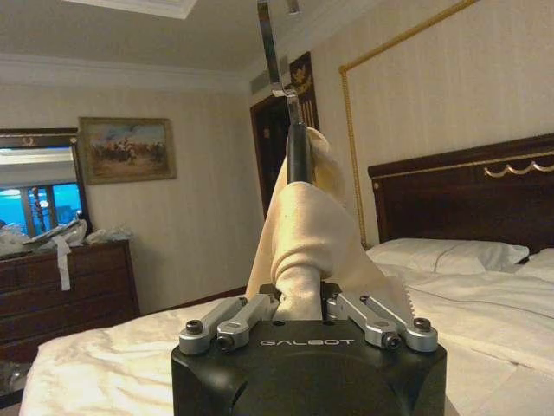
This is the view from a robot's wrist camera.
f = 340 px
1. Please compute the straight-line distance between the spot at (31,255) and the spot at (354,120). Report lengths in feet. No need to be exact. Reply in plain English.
Approximately 9 feet.
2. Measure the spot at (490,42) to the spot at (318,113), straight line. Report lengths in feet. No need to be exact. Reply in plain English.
Best guess: 5 feet.
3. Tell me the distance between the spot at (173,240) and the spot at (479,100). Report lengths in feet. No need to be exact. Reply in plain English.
roughly 10 feet
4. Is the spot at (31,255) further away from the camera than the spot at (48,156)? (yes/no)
No
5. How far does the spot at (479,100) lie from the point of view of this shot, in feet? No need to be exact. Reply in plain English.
The spot at (479,100) sits about 6 feet away.
